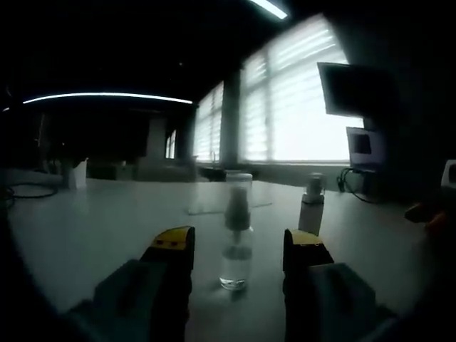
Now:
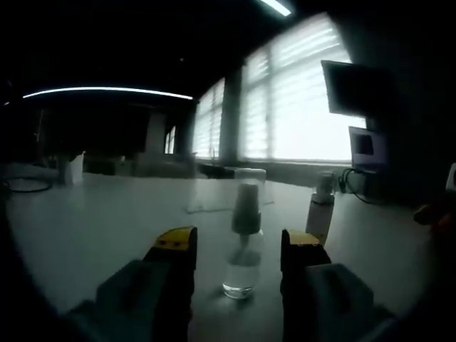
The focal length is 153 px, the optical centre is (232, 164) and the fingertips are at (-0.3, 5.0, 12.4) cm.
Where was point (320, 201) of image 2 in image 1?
[310, 201]
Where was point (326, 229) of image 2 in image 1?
[317, 227]
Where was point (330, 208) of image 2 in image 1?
[319, 208]
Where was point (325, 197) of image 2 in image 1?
[315, 197]
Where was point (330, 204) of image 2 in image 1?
[320, 203]
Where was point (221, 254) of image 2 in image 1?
[219, 251]
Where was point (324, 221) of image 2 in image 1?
[314, 221]
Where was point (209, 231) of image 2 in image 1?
[208, 231]
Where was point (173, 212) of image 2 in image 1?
[174, 215]
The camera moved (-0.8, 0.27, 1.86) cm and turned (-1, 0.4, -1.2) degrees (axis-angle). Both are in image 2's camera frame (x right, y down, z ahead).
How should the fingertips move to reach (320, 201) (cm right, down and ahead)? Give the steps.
Same point in image 1: (310, 201)
Lens distortion: too large to triangulate
Estimated depth: about 16.6 cm
Right of the camera: about 11.3 cm
Down from the camera: about 4.7 cm
Offset = (right, down, depth) - fingertips = (11.3, 4.7, 16.6) - (-0.3, 5.0, 12.4) = (11.6, -0.3, 4.2) cm
Would the fingertips close on that exact spot? no
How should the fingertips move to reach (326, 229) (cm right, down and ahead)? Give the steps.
Same point in image 1: (317, 227)
Lens distortion: too large to triangulate
Estimated depth: about 16.2 cm
Right of the camera: about 12.6 cm
Down from the camera: about 8.7 cm
Offset = (right, down, depth) - fingertips = (12.6, 8.7, 16.2) - (-0.3, 5.0, 12.4) = (12.9, 3.7, 3.8) cm
Would the fingertips close on that exact spot? no
